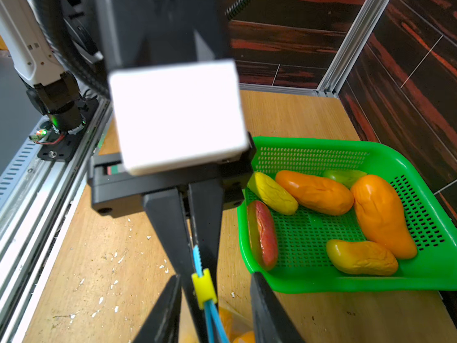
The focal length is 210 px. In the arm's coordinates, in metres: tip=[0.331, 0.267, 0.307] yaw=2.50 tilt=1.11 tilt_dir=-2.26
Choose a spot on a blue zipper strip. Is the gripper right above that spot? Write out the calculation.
Blue zipper strip: at (197, 256)
Spot straight below the gripper: (211, 285)
Offset right in the image ≈ -0.007 m
Offset up in the image ≈ 0.012 m
Image right, in the arm's axes = (cos(yaw), sin(yaw)) = (cos(2.50), sin(2.50)) = (-0.801, 0.598)
Image up, in the arm's axes = (-sin(yaw), cos(yaw)) = (-0.598, -0.801)
Move = offset right · image right + offset up · image up = -0.007 · (-0.801, 0.598) + 0.012 · (-0.598, -0.801) = (-0.002, -0.014) m
New position = tip + move = (0.331, 0.267) + (-0.002, -0.014) = (0.329, 0.253) m
Length of the move = √((-0.002)² + (-0.014)²) = 0.014 m
Lined up (within 0.02 m)? 0.014 < 0.02, so yes
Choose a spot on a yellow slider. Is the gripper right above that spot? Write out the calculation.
Yellow slider: at (204, 288)
Spot straight below the gripper: (211, 285)
Offset right in the image ≈ -0.003 m
Offset up in the image ≈ -0.001 m
Image right, in the arm's axes = (cos(yaw), sin(yaw)) = (cos(2.50), sin(2.50)) = (-0.801, 0.598)
Image up, in the arm's axes = (-sin(yaw), cos(yaw)) = (-0.598, -0.801)
Move = offset right · image right + offset up · image up = -0.003 · (-0.801, 0.598) + (-0.001) · (-0.598, -0.801) = (0.003, -0.001) m
New position = tip + move = (0.331, 0.267) + (0.003, -0.001) = (0.334, 0.266) m
Length of the move = √(0.003² + (-0.001)²) = 0.003 m
Lined up (within 0.02 m)? 0.003 < 0.02, so yes
